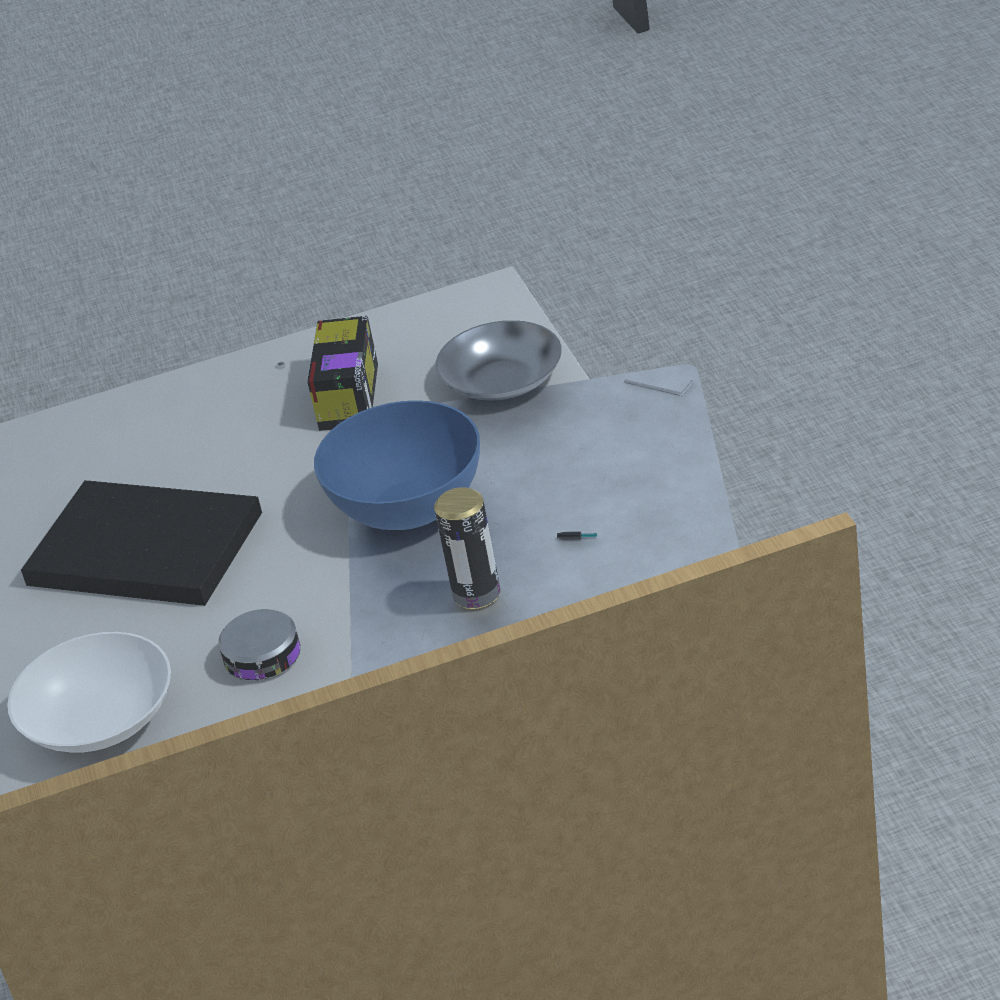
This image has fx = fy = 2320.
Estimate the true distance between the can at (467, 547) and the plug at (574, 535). Just about 0.17 meters.
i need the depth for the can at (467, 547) 2.47 meters, roughly.
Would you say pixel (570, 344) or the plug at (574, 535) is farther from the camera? Pixel (570, 344) is the more distant one.
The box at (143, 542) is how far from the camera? The depth is 2.66 meters.
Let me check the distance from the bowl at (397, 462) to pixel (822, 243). 1.95 meters
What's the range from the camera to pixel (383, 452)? Somewhere near 2.73 meters.
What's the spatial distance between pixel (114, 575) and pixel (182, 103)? I get 2.90 meters.
